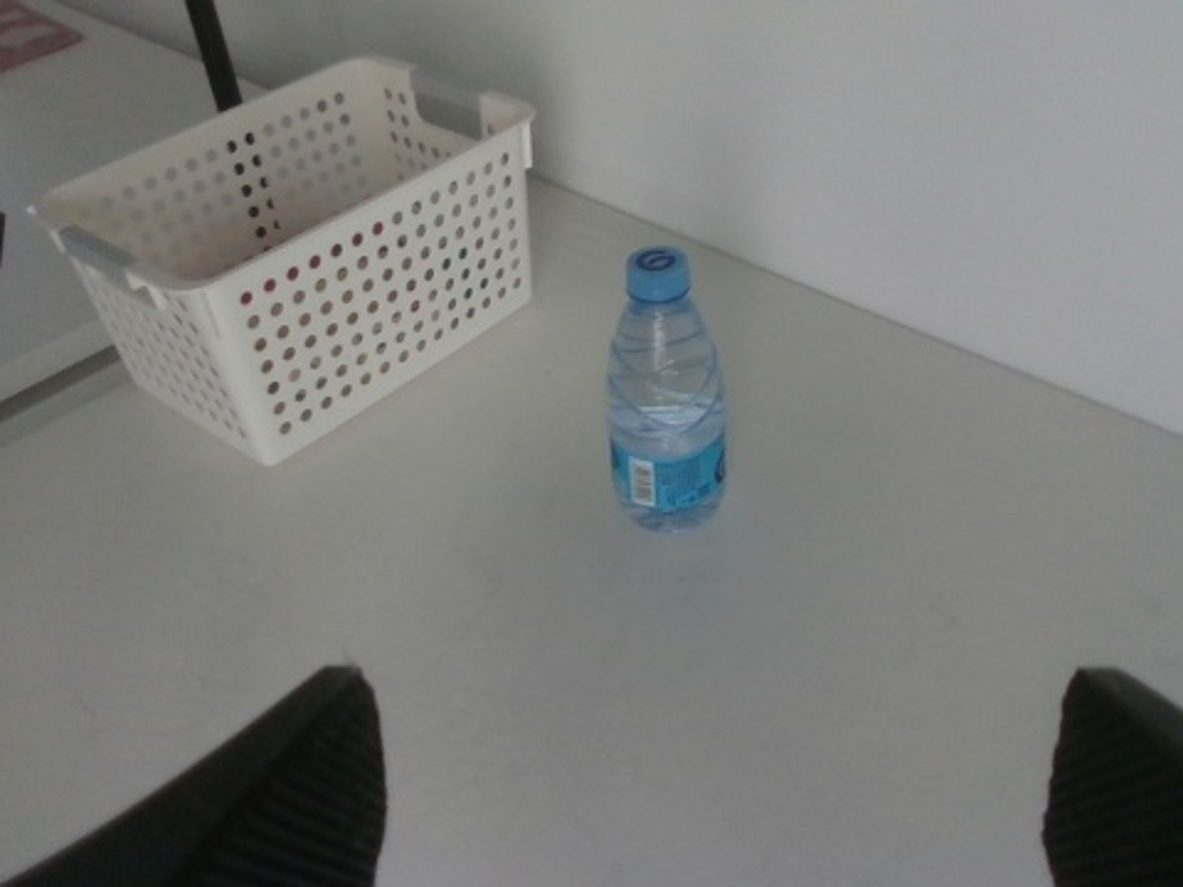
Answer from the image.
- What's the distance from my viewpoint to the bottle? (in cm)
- 56.9 cm
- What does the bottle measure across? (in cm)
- 6.2 cm
